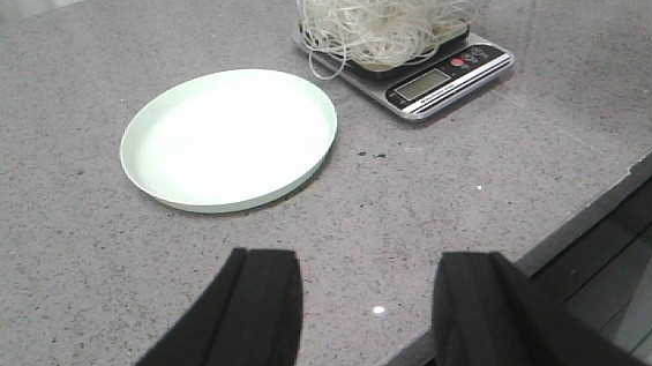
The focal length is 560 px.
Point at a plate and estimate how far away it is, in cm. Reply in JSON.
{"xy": [229, 141], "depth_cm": 50.1}
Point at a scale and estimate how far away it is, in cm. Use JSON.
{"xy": [417, 90], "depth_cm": 52.0}
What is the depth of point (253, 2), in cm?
71.7
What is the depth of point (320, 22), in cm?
52.7
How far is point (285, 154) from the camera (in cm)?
48.5
